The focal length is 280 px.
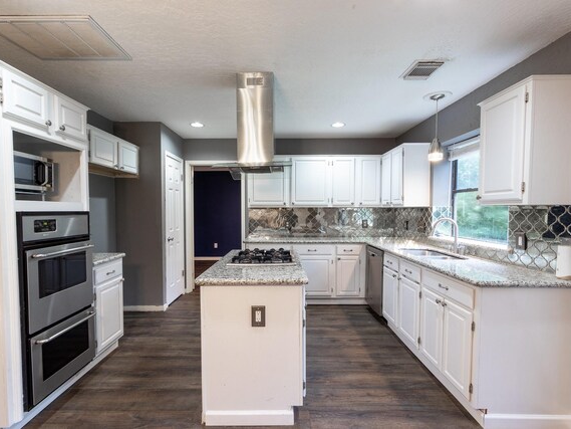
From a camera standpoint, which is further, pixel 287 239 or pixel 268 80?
pixel 287 239

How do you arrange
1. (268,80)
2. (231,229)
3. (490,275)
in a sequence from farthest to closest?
(231,229), (268,80), (490,275)

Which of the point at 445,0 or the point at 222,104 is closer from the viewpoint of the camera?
the point at 445,0

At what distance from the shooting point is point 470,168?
3002mm

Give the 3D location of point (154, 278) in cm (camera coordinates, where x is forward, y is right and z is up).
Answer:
(363, -174, -85)

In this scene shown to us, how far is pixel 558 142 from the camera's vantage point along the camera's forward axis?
5.70 feet

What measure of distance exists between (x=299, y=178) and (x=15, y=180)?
3.14m

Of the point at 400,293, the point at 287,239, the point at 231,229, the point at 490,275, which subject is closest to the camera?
the point at 490,275

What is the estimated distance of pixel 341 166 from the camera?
421 cm

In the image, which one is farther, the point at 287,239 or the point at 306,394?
the point at 287,239

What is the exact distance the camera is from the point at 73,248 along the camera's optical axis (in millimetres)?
2024

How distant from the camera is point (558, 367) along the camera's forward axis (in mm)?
1703

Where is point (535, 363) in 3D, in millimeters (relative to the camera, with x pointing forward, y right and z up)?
(1712, 1540, -916)

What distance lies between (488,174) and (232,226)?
5638mm

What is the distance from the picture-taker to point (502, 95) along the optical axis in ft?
6.29

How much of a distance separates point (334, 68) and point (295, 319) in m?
1.91

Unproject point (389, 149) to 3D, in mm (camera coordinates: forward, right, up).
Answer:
(4424, 1666, 1043)

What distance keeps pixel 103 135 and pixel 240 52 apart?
1.81 metres

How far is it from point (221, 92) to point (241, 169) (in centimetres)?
81

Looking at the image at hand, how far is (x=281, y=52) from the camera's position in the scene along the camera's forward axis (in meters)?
1.97

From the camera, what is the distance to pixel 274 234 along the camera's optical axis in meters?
4.43

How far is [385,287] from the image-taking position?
317cm

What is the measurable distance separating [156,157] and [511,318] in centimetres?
387
